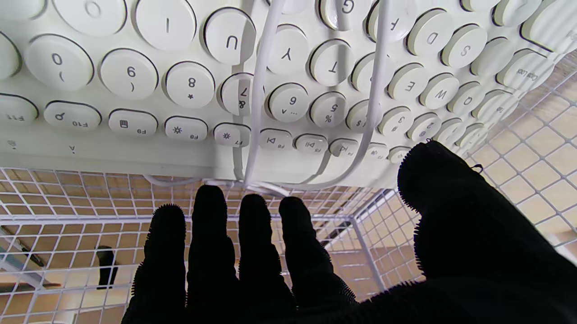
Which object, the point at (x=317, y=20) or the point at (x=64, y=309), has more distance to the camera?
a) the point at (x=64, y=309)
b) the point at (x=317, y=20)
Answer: a) the point at (x=64, y=309)
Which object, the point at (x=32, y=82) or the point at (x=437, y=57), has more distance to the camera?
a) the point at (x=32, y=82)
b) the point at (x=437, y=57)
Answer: b) the point at (x=437, y=57)
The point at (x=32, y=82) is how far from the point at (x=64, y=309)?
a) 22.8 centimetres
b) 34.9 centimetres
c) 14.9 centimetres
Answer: b) 34.9 centimetres
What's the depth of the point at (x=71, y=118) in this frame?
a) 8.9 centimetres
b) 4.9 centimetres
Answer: a) 8.9 centimetres
